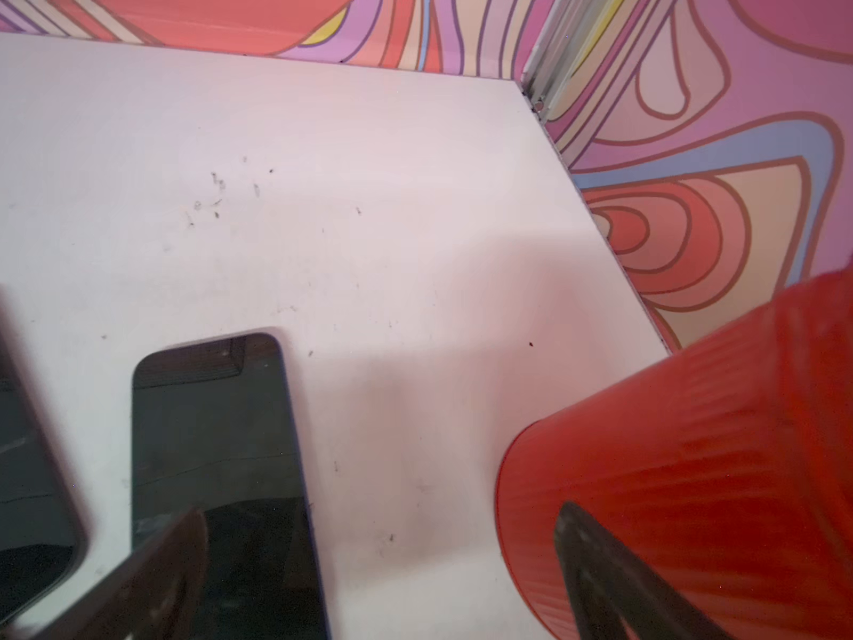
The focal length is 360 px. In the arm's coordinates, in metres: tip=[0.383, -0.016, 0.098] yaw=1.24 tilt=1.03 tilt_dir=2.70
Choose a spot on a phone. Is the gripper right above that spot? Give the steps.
Phone: pixel (214, 438)
Going straight down, the gripper lands at: (350, 539)
Error right in the picture ≈ -0.069 m
Error up in the picture ≈ 0.038 m
Picture right, in the arm's axes = (cos(yaw), sin(yaw)) = (cos(1.24), sin(1.24)) = (0.325, 0.946)
Picture up, in the arm's axes = (-sin(yaw), cos(yaw)) = (-0.946, 0.325)
Move = error right × picture right + error up × picture up = -0.069 × (0.325, 0.946) + 0.038 × (-0.946, 0.325) = (-0.058, -0.053) m
New position = tip + move = (0.383, -0.016) + (-0.058, -0.053) = (0.325, -0.069) m
Distance to move = √((-0.058)² + (-0.053)²) = 0.079 m
Lined up (within 0.02 m)? 0.079 ≥ 0.02, so no
